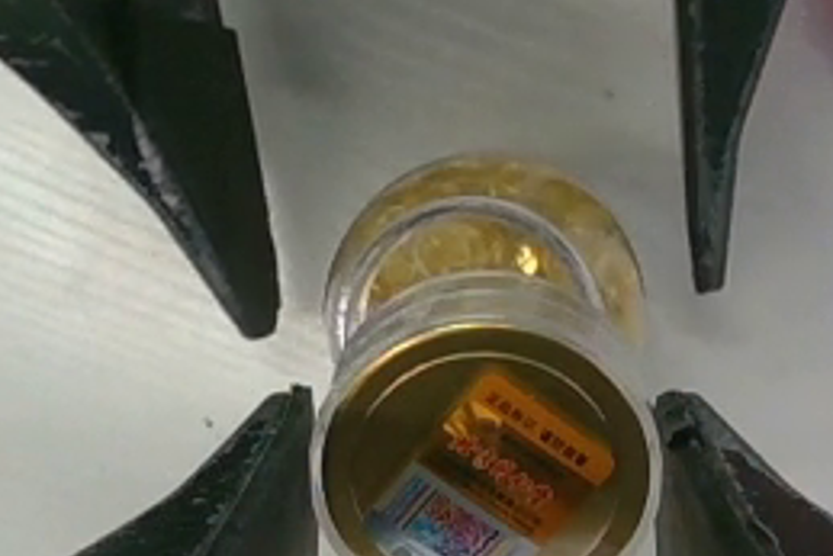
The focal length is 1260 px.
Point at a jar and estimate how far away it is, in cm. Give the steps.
Location: (484, 432)
Opposite edges: (332, 390), (644, 390)
Span in the image = 644 - 332 = 312 px
Physical span ~ 3.4 cm
Depth = focal length * physical span / span in the image = 1260 * 3.4 / 312 = 13.7 cm
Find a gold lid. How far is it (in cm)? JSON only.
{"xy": [390, 448], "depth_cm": 13.8}
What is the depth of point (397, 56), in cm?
25.7
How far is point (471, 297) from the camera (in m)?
0.141
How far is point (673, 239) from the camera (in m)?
0.255
